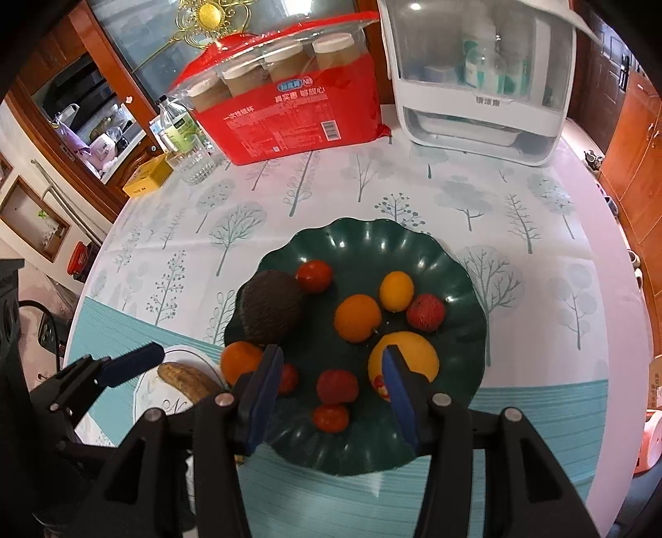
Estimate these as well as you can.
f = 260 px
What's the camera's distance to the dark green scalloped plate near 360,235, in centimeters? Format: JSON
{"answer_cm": 25.6}
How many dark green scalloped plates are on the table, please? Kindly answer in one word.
One
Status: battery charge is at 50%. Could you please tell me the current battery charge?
It is 50%.
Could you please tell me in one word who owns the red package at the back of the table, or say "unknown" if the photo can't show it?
Unknown
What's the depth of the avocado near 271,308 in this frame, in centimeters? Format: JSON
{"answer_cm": 20.7}
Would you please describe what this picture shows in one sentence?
Two black gripper arms reach toward a dark green scalloped plate of assorted fruit on a table with a tree-patterned cloth, with a red package and a white appliance behind it.
